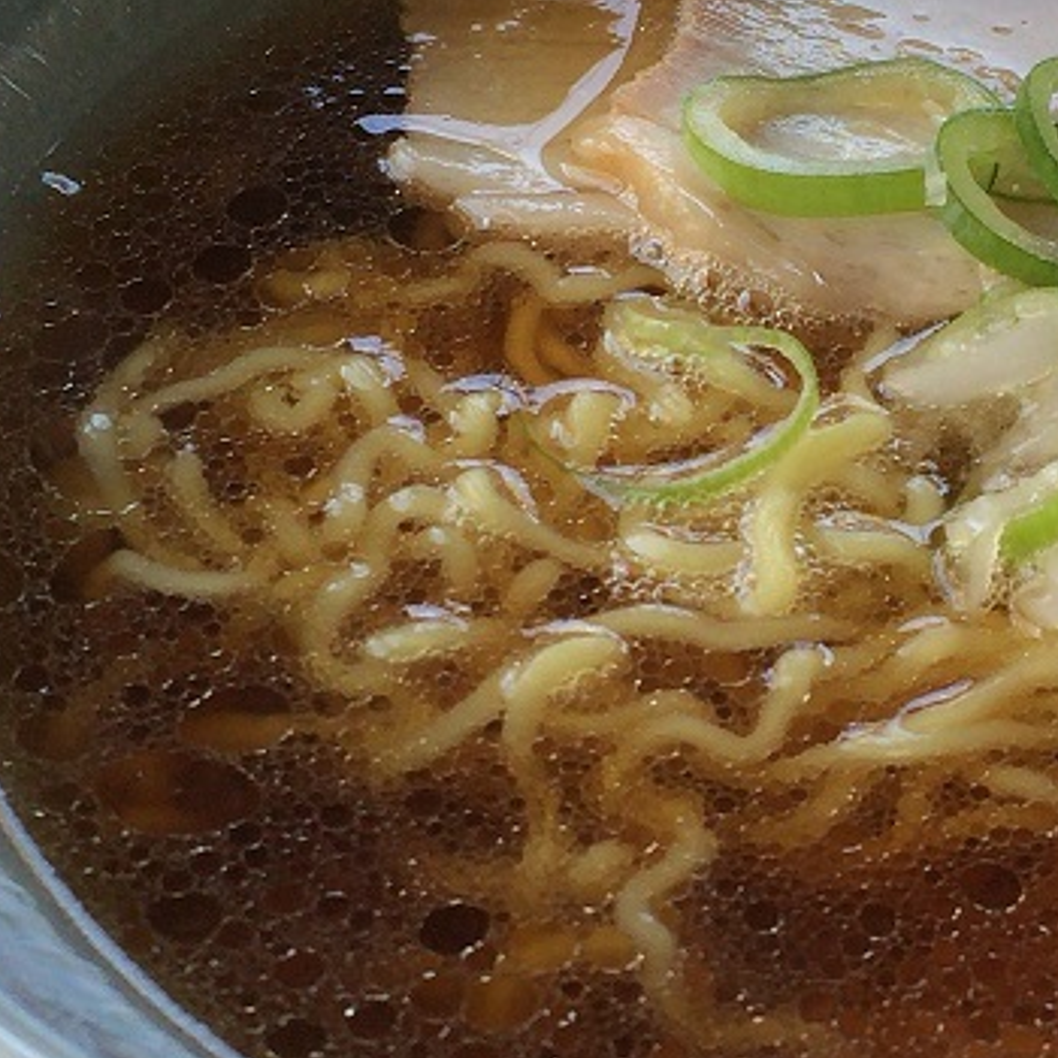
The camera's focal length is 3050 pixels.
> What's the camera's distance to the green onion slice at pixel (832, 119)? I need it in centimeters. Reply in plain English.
The green onion slice at pixel (832, 119) lies at roughly 23.5 centimeters from the camera.
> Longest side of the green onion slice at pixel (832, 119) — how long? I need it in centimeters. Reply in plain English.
Judging from the image, the green onion slice at pixel (832, 119) is about 2.4 centimeters long.
